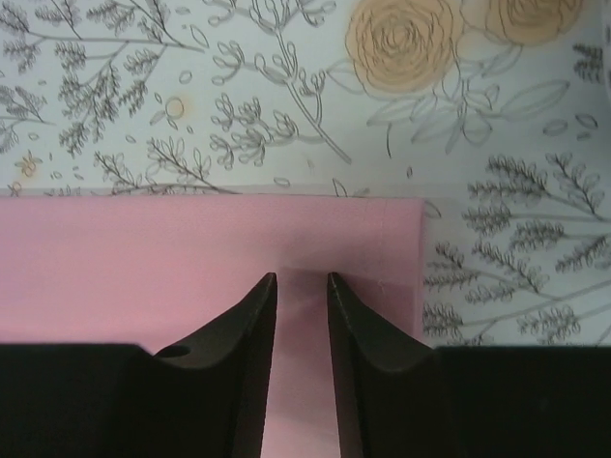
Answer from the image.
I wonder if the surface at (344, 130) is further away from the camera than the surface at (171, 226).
No.
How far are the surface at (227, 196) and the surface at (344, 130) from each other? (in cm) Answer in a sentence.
The estimated distance from the surface at (344, 130) to the surface at (227, 196) is 5.6 centimeters.
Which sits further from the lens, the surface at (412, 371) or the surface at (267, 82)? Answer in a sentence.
Between the surface at (412, 371) and the surface at (267, 82), the one that lies farther from the camera is the surface at (267, 82).
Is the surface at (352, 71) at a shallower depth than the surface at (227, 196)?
Yes.
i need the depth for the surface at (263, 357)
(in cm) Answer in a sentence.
The camera is separated from the surface at (263, 357) by 10.3 centimeters.
